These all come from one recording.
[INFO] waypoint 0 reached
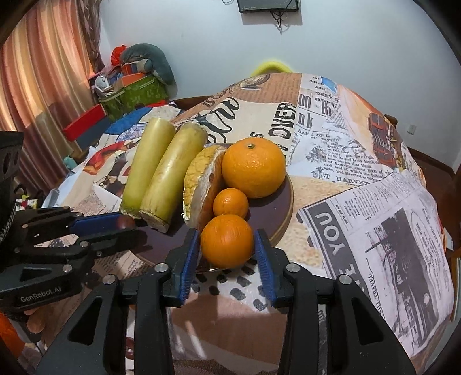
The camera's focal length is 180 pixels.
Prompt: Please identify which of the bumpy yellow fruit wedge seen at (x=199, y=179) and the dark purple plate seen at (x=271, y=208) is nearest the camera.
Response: bumpy yellow fruit wedge

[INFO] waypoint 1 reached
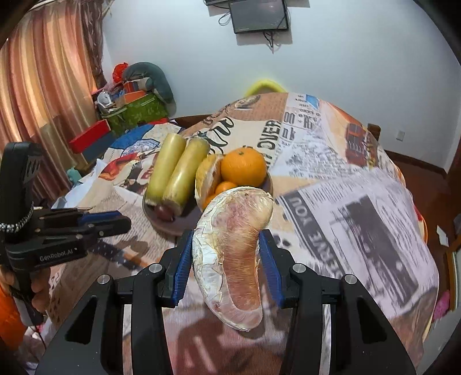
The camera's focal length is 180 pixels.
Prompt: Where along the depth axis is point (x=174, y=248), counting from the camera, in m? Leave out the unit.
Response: 0.09

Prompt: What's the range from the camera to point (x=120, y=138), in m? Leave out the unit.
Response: 0.90

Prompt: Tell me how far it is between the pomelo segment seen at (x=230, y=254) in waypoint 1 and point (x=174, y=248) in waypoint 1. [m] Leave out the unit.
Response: 0.03

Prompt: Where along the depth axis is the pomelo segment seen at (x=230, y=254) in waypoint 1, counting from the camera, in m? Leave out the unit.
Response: 0.11

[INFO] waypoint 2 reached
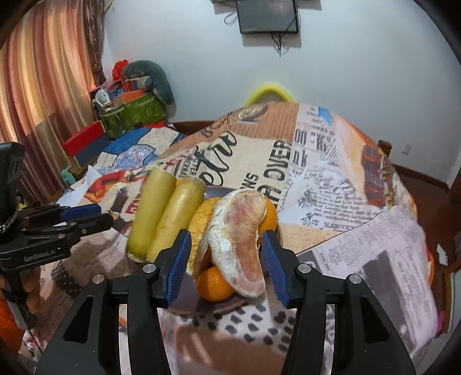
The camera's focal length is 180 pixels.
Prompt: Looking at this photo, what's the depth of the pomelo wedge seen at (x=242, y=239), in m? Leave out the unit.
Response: 0.15

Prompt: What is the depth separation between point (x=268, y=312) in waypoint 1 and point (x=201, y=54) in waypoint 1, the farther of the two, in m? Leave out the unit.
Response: 1.02

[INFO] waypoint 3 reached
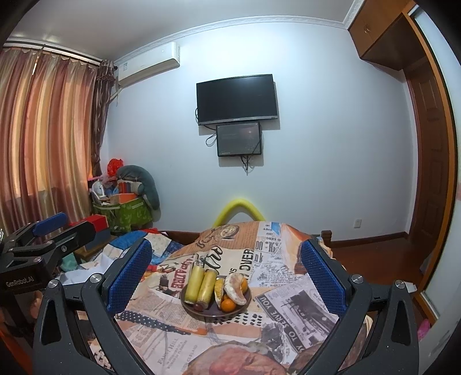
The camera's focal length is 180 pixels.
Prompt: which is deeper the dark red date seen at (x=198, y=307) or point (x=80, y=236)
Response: dark red date seen at (x=198, y=307)

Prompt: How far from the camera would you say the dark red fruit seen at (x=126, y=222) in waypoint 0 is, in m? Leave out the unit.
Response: 0.15

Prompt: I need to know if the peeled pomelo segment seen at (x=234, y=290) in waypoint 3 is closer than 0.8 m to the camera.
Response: Yes

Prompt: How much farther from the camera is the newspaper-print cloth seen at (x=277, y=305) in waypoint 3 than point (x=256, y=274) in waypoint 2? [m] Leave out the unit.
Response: 0.25

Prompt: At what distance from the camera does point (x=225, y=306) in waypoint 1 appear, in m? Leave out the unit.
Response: 0.09

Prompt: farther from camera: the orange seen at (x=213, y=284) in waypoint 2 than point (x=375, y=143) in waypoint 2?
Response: No

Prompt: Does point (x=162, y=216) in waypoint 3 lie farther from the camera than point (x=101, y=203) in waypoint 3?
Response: Yes

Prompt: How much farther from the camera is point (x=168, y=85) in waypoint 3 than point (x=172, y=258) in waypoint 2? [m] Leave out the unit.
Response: 1.54

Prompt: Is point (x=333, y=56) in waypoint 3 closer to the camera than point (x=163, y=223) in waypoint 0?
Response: No

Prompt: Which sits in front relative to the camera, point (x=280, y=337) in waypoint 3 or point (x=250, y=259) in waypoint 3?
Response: point (x=280, y=337) in waypoint 3

